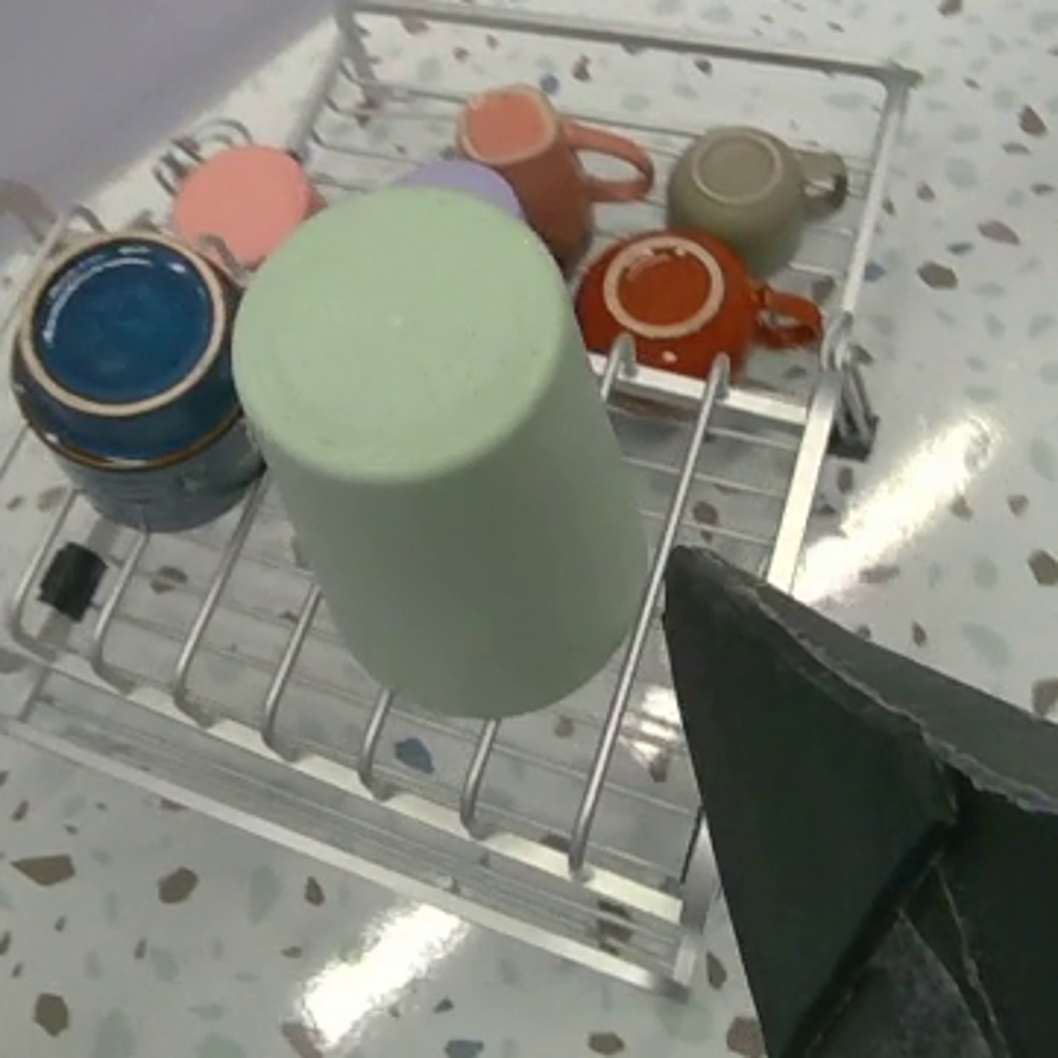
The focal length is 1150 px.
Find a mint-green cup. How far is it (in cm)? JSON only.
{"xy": [414, 379], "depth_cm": 19.2}
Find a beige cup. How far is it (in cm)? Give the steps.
Location: (740, 189)
Endpoints: (686, 153), (806, 222)
Size in pixels = sqrt((806 - 686)^2 + (222 - 153)^2) = 138 px
Actual size: about 6.2 cm
Distance from the camera = focal length * actual size / size in pixels = 1150 * 6.2 / 138 = 51.7 cm
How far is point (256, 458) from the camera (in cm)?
33.0
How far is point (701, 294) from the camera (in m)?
0.485
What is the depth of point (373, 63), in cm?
72.7
